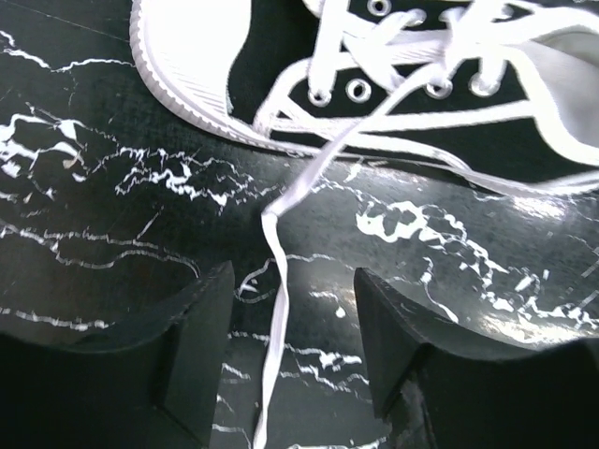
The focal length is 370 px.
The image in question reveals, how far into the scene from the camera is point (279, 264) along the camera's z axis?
207 millimetres

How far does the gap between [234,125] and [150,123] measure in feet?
0.18

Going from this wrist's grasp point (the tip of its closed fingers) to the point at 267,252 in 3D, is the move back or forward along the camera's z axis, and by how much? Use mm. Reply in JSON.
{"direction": "forward", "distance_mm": 57}

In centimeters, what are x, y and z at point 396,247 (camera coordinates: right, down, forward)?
(5.7, 1.2, 21.9)

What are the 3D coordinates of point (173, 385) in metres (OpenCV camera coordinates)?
(-0.026, 0.032, 0.074)

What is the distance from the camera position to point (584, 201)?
0.776 ft

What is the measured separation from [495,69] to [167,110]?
0.15m

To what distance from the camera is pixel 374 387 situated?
10.4cm

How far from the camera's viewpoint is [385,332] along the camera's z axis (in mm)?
93

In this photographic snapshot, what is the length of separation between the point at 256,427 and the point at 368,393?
14.6 cm

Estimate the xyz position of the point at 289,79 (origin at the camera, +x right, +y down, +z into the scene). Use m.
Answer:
(-0.005, -0.060, 0.146)

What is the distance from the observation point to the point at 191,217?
0.645ft

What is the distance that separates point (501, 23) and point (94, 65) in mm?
178

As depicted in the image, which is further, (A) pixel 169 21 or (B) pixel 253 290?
(B) pixel 253 290

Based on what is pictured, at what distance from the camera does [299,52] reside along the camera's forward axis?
0.486 feet

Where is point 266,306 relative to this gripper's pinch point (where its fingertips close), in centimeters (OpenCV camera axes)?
(-1.8, 2.6, 6.3)

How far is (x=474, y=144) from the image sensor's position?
14.7 centimetres

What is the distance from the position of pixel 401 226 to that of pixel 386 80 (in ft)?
0.33

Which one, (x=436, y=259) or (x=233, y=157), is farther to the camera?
(x=436, y=259)

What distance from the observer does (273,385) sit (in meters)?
0.22

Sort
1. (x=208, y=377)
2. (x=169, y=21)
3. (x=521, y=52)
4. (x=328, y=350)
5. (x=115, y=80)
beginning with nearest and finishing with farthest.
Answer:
(x=208, y=377) < (x=521, y=52) < (x=169, y=21) < (x=115, y=80) < (x=328, y=350)

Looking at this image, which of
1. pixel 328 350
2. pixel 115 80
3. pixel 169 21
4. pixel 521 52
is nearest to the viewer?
pixel 521 52

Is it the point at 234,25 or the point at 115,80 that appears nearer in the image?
the point at 234,25

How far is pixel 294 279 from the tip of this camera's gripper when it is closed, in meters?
0.06

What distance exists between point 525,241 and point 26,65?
295 millimetres

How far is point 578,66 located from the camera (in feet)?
0.57

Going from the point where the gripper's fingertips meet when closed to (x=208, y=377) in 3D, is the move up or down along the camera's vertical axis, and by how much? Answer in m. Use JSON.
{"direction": "down", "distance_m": 0.024}
